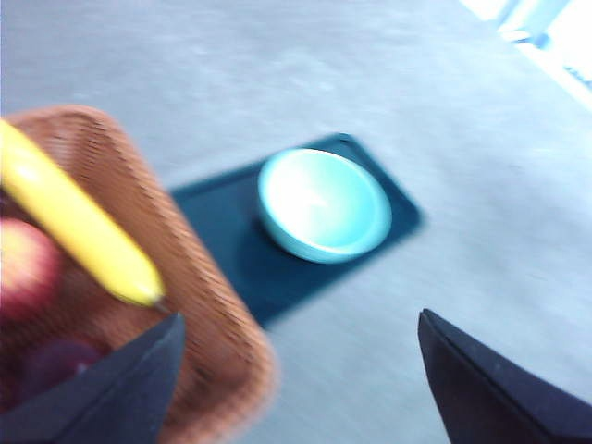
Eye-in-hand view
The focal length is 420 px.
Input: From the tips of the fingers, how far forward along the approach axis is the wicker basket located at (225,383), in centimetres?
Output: 12.9 centimetres forward.
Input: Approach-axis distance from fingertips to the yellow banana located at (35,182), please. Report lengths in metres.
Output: Estimated 0.189 metres.
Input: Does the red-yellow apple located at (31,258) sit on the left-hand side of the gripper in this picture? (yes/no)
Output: yes
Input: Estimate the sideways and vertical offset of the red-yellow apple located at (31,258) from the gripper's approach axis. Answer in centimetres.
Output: Move the gripper 17.0 centimetres to the left and 4.2 centimetres down.
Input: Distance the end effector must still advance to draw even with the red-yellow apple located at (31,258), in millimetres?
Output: 133 millimetres more.
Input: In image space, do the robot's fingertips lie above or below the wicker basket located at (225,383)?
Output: The robot's fingertips appear above the wicker basket located at (225,383) in the picture.
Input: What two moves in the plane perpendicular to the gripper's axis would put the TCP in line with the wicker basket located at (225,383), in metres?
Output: The alignment correction needed for the wicker basket located at (225,383) in gripper coordinates is 0.055 metres to the left and 0.135 metres down.
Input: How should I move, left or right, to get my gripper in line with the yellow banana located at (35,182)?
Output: Left!
